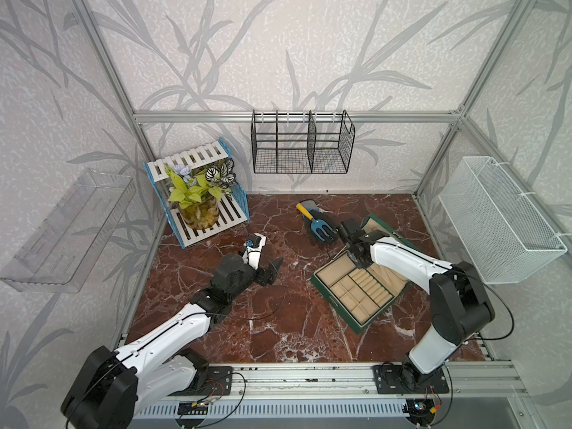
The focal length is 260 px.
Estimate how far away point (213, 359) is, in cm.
79.1
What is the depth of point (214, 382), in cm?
74.1
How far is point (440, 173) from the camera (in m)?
1.120
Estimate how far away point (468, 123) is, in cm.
92.3
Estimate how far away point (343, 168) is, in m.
0.925
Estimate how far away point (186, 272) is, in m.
0.980
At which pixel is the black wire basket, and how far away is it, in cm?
(282, 142), 107.8 cm
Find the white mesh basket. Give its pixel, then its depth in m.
(506, 240), 0.646 m
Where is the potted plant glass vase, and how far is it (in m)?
(197, 193), 0.881 m
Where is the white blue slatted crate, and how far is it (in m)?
(233, 210), 1.143 m
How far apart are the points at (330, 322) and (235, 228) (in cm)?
51.8
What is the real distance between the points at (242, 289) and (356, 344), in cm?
42.1
